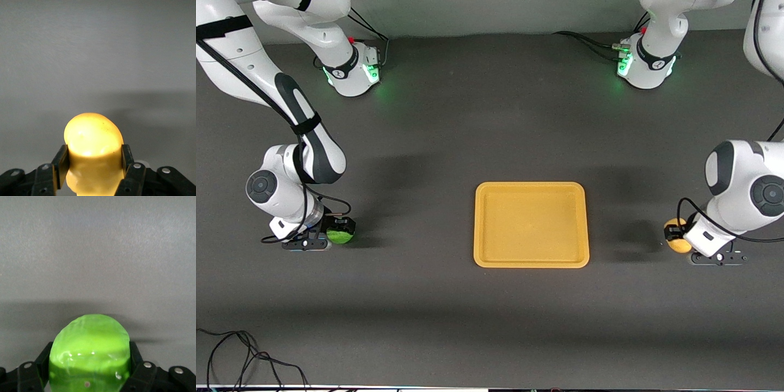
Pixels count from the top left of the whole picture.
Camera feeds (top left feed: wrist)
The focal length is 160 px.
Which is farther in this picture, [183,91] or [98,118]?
[183,91]

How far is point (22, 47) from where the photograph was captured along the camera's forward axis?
0.855ft

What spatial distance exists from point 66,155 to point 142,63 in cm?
18.1

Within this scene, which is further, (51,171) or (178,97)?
(178,97)

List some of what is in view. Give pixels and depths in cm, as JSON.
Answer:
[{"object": "potato", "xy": [92, 140], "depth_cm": 14.0}]

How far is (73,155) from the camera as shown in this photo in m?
0.14

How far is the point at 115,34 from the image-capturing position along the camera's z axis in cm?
24.6

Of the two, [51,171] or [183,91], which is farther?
[183,91]

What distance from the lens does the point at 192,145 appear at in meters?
0.27

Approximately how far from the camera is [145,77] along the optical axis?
253mm

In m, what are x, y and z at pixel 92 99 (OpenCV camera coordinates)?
(-0.009, 0.003, 0.266)

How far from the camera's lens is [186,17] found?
0.23 m

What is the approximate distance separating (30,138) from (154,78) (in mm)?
238

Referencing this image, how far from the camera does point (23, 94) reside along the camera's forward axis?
0.897ft

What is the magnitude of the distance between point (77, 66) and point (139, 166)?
0.19 metres

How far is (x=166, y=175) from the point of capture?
0.326 ft

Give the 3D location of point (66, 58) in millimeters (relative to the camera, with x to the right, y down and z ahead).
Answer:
(-51, -63, 258)

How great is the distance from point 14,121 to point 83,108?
4.90 inches
